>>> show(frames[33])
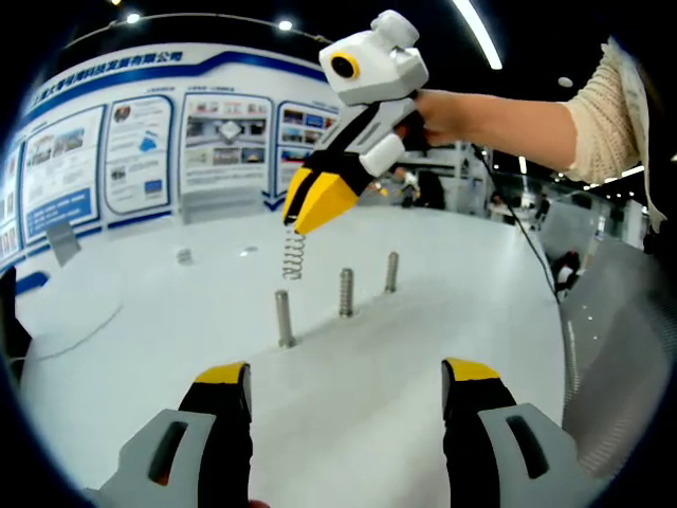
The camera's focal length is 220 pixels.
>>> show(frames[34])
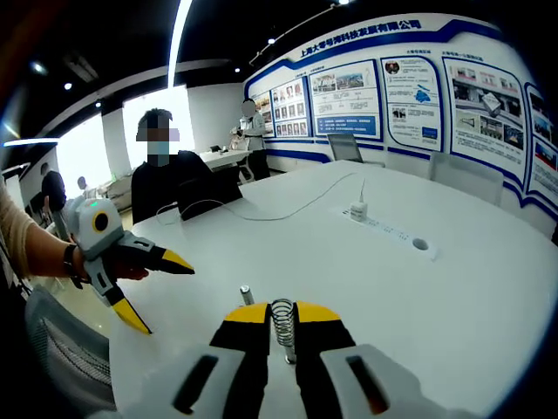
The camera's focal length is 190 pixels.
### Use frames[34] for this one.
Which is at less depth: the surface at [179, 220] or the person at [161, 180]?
The surface at [179, 220].

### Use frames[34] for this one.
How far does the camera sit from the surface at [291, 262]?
31.7 cm.

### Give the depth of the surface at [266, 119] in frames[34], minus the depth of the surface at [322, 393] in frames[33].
355.2 cm.

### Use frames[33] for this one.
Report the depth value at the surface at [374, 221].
92.9 cm.

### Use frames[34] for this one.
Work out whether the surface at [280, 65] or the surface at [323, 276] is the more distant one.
The surface at [280, 65].

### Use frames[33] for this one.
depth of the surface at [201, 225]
79.9 cm.

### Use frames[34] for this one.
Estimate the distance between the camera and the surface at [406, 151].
161.3 cm.

